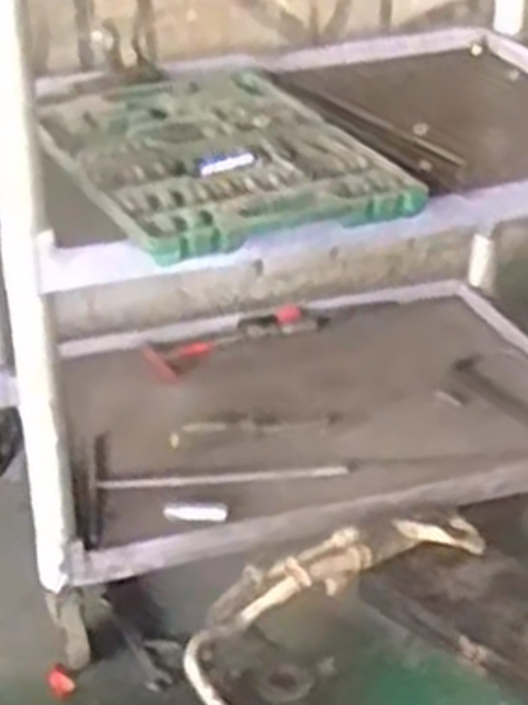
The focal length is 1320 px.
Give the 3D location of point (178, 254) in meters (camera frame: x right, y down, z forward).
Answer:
(-0.071, -0.079, 1.089)

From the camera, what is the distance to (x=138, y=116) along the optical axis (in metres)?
1.35

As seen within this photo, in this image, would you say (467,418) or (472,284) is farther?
(472,284)

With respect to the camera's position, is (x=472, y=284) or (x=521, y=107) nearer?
(x=521, y=107)

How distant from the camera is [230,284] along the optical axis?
1.76 m

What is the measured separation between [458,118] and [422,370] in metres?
0.29

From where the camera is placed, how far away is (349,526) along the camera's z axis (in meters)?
1.31

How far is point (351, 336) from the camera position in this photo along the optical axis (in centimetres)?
163.0

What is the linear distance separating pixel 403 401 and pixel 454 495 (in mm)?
159

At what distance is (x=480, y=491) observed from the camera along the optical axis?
1.39 metres

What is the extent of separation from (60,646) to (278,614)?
0.727 feet

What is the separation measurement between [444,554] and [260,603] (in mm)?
222

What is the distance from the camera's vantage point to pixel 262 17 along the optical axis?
64.89 inches

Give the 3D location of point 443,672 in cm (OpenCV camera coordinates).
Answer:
(17.7, 31.7, 129.0)

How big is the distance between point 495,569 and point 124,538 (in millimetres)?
385

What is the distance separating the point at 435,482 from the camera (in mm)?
1403

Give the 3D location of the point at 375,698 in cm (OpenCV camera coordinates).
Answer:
(11.0, 33.8, 127.1)

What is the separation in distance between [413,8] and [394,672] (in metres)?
0.86

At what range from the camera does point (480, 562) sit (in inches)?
54.12

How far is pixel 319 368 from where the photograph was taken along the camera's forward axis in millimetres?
1566
